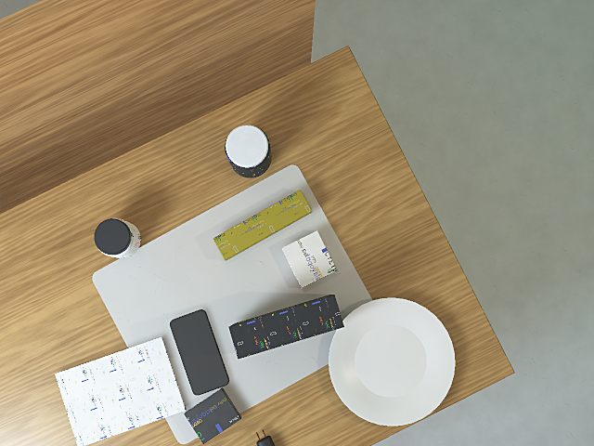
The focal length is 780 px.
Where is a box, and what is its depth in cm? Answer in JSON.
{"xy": [263, 225], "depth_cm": 153.5}
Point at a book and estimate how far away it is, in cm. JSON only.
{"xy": [120, 392], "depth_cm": 153.0}
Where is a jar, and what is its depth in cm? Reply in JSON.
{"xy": [117, 238], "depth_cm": 147.0}
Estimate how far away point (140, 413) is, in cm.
152.7
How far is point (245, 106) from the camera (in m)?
1.594
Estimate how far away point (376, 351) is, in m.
1.546
